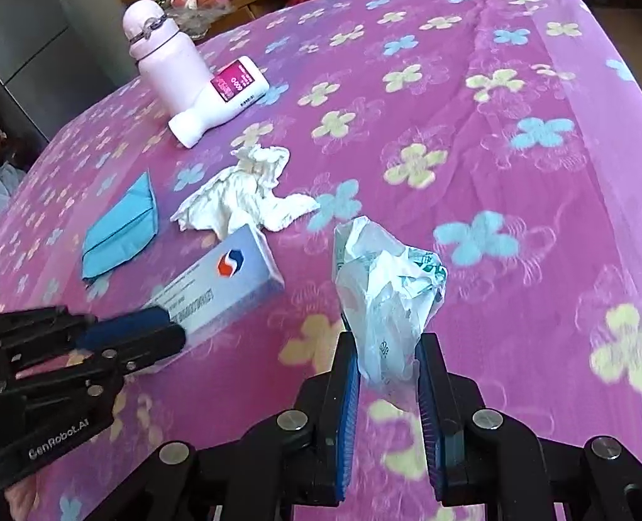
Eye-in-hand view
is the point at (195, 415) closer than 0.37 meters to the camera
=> Yes
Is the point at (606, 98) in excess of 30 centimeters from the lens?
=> No
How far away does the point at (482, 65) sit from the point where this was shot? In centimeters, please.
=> 26.7 centimeters
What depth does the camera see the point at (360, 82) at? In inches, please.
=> 12.7 inches
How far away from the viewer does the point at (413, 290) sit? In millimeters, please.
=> 114 millimeters
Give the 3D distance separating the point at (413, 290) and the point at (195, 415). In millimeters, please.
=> 152 millimeters
